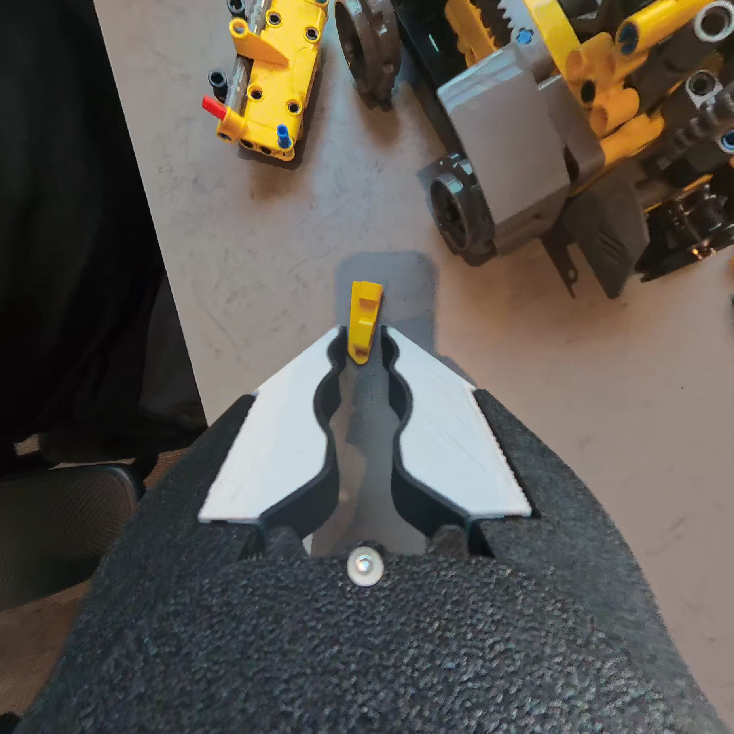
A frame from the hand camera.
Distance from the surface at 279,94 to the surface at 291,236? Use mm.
About 57 mm, straight-line.

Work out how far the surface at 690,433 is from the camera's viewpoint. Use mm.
The surface at 690,433 sits about 142 mm away.

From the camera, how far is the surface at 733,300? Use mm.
Estimated at 137 mm.

